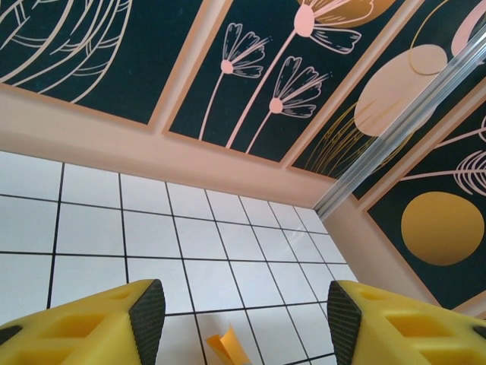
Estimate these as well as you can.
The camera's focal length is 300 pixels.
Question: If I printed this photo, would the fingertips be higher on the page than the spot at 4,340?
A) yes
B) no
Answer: A

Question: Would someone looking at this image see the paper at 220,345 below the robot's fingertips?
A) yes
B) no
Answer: A

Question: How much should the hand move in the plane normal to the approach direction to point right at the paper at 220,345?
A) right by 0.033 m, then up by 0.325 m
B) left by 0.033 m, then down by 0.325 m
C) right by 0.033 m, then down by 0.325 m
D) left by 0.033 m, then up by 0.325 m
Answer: B

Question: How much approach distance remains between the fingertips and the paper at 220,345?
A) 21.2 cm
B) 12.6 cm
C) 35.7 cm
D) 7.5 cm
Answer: A

